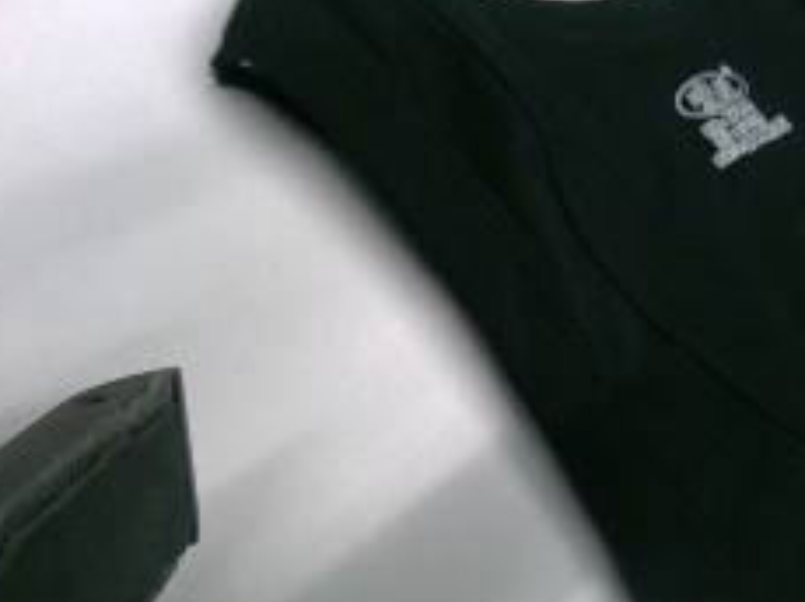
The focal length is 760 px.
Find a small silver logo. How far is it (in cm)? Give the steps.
Pixel: (729, 117)
Endpoints: (705, 75), (757, 150)
Apparent size = √((757 - 705)² + (150 - 75)²) = 91 px
Real size ≈ 2.2 cm
Depth = focal length × real size / apparent size = 760 × 2.2 / 91 = 18.4 cm
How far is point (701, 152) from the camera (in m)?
0.17
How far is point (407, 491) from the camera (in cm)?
12.2
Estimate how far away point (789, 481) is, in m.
0.14
